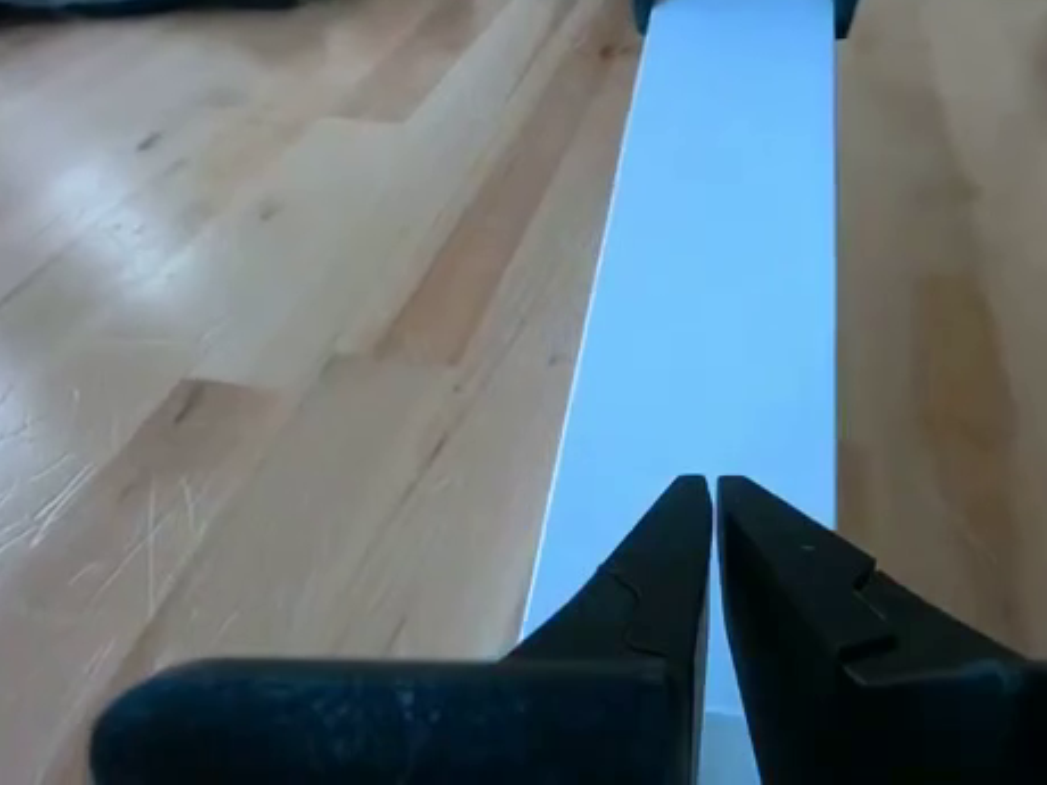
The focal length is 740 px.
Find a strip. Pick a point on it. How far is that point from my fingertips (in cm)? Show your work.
Where the fingertips would meet: at (706, 511), depth ≈ 11.0 cm
Strip: at (706, 362), depth ≈ 13.5 cm
Forward = object depth - fingertip depth = 13.5 - 11.0 = 2.5 cm
Right of the fingertips ≈ 0.3 cm
Down from the fingertips ≈ -2.3 cm
Total distance = √(forward² + right² + down²) = √(2.5² + 0.3² + (-2.3)²) = 3.4 cm
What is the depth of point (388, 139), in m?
0.353
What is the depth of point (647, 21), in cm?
20.3
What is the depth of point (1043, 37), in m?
0.443
